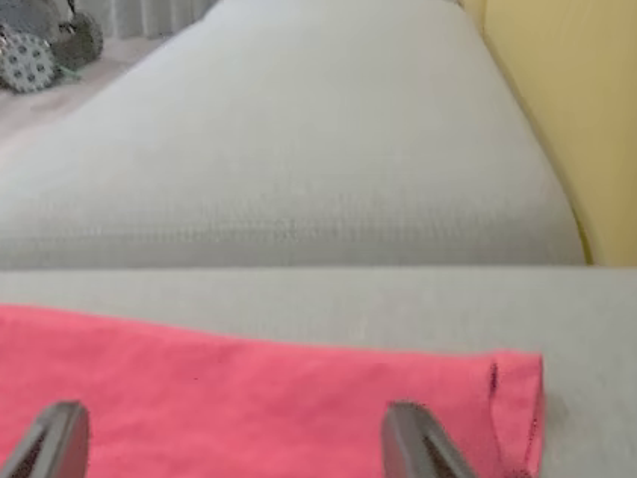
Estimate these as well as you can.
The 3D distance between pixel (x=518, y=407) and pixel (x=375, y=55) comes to 0.812m.
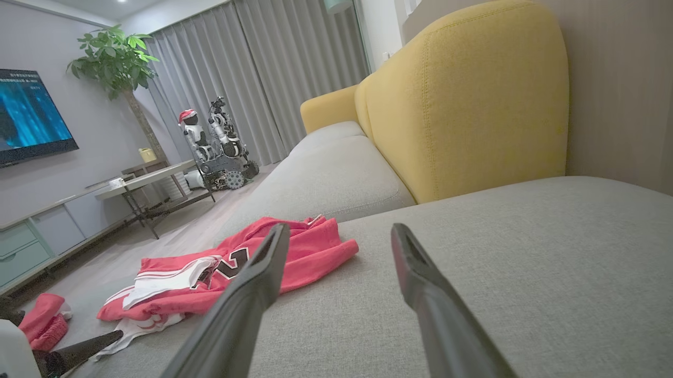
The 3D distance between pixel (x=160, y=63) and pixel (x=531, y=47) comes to 4.301m.
